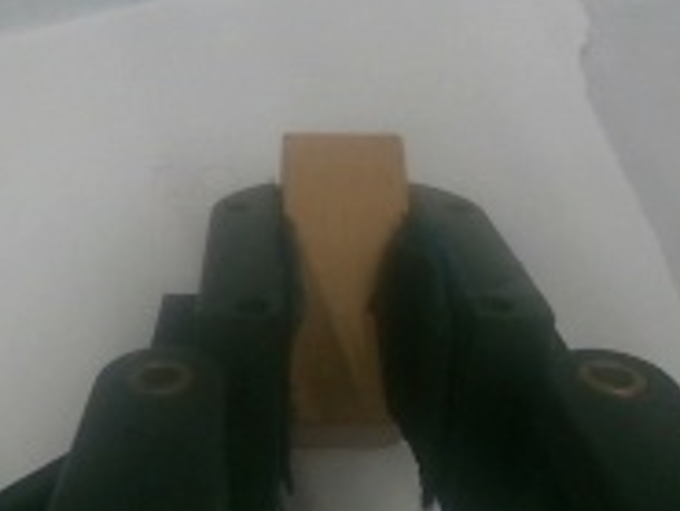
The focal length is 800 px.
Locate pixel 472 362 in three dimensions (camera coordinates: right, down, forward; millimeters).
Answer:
(12, 10, 76)

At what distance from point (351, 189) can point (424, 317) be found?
21 millimetres

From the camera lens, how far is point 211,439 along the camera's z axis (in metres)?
0.064

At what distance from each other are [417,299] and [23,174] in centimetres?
6.7

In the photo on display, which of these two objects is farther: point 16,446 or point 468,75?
point 468,75

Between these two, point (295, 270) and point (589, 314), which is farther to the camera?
point (589, 314)

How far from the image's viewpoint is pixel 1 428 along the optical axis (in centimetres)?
10.5

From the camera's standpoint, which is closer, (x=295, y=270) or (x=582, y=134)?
(x=295, y=270)

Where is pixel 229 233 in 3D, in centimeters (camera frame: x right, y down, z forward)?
(-1.3, -0.3, 8.9)

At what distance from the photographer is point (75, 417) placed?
0.107 m

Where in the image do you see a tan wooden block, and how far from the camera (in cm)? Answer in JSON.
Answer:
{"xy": [343, 277], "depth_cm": 9.3}

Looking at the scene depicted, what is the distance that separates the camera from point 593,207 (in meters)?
0.129

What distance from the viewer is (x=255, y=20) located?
0.133 meters

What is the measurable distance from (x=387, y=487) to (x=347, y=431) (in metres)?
0.016

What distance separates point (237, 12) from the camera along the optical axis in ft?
0.437

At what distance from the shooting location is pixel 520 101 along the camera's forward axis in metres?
0.134

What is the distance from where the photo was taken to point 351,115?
0.129 m
